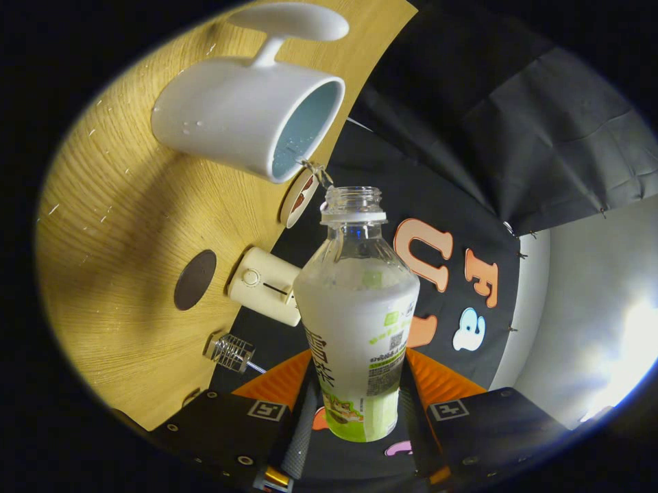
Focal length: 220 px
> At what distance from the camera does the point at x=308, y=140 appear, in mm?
Roughly 122 millimeters from the viewpoint.
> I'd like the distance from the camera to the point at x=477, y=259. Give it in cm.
About 96 centimeters.
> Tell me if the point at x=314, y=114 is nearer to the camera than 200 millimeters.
Yes
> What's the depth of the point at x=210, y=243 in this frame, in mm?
250 millimeters.
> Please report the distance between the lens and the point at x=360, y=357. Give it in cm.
It's roughly 9 centimeters from the lens.
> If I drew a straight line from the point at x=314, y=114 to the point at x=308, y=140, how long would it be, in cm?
Roughly 2 centimeters in a straight line.
